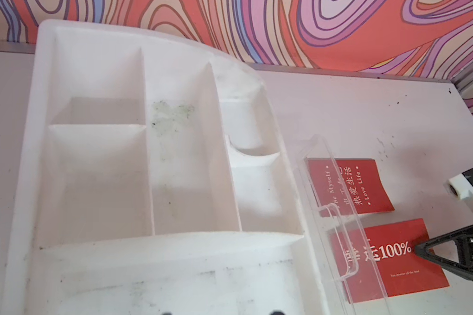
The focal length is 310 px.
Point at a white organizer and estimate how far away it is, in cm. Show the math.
Pixel: (141, 261)
Edges: (11, 228), (316, 258)
Apparent span = √((316 − 11)² + (258 − 228)²) = 306 px
True span ≈ 17.8 cm
Depth = focal length × true span / apparent span = 310 × 17.8 / 306 = 18.0 cm
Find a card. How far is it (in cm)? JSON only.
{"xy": [410, 274], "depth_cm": 47.1}
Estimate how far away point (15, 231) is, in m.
0.137
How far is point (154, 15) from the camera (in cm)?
52.4
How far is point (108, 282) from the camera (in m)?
0.185
